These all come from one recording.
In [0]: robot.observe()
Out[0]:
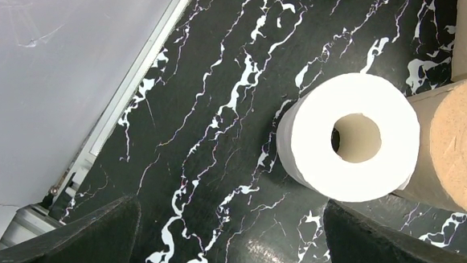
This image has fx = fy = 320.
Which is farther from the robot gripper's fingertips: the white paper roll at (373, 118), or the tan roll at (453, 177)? the tan roll
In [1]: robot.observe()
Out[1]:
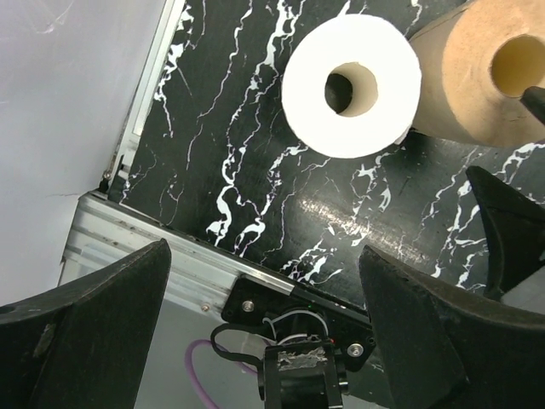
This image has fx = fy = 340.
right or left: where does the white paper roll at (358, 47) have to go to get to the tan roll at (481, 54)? right
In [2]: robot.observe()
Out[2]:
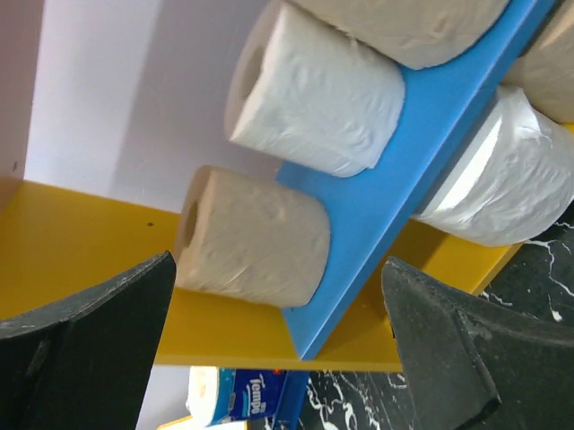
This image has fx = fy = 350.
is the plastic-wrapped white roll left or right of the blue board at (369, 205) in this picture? left
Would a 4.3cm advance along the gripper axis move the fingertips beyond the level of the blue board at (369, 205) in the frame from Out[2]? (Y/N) N
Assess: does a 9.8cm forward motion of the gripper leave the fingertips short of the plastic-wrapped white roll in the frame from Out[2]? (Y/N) N
